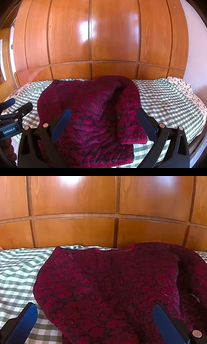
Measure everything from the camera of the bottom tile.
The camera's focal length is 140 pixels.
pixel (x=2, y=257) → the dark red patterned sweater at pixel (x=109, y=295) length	49.6 centimetres
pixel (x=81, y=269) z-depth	36.4 centimetres
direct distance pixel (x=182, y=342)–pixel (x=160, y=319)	3.3 centimetres
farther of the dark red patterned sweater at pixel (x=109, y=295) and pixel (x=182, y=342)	the dark red patterned sweater at pixel (x=109, y=295)
